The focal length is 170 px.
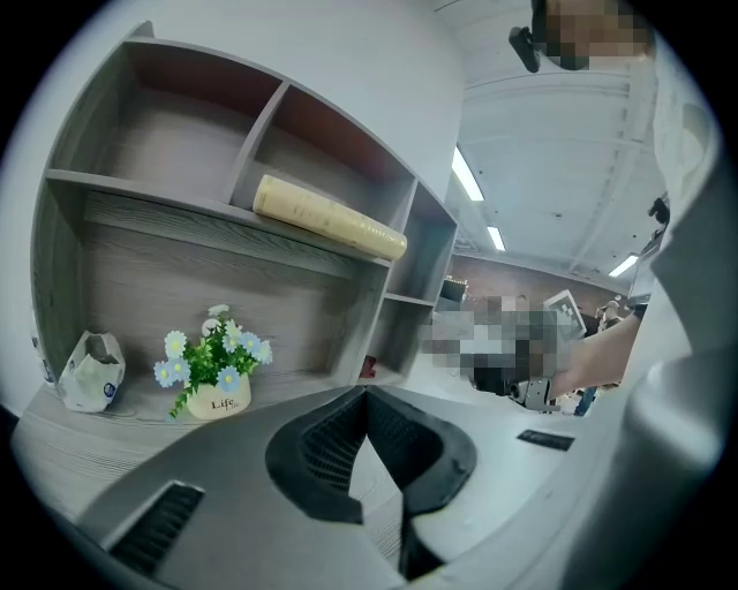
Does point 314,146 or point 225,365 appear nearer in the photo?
point 225,365

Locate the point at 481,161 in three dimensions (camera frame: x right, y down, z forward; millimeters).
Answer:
(1490, -1780, 1756)

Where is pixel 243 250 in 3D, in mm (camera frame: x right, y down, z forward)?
(-238, -83, 282)

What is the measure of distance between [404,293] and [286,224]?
489 millimetres

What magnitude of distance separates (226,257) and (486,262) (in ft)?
20.379

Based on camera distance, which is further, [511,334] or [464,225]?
[464,225]

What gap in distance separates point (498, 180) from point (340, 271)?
9.748ft

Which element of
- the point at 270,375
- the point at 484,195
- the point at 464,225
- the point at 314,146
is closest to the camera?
the point at 314,146

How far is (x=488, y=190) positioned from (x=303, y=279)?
3.307m

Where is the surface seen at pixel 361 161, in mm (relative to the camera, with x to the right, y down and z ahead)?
(-19, -300, 337)

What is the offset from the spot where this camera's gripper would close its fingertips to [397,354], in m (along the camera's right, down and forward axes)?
(0.093, 0.170, 0.511)

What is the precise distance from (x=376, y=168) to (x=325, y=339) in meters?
0.459

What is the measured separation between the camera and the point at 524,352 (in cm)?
17.2

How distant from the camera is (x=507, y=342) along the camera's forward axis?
17.6 cm

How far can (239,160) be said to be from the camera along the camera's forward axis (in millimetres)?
153

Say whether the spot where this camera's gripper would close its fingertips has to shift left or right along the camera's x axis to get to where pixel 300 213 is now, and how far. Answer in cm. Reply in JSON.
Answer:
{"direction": "left", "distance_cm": 9.0}

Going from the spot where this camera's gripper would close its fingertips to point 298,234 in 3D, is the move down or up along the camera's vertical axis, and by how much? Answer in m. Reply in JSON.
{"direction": "up", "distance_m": 0.139}

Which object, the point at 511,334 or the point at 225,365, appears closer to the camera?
the point at 511,334

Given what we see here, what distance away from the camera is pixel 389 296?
392 millimetres

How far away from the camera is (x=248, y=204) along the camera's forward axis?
27.1cm

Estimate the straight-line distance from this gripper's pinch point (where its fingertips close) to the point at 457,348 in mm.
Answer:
137

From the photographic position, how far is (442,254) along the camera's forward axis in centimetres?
54.8

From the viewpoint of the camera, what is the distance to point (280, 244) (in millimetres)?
319

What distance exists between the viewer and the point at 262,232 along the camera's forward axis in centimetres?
28.9

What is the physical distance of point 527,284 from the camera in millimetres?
4076

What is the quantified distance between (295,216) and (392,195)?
288mm

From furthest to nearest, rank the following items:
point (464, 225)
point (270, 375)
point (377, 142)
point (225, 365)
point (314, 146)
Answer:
point (464, 225) > point (270, 375) > point (314, 146) > point (377, 142) > point (225, 365)
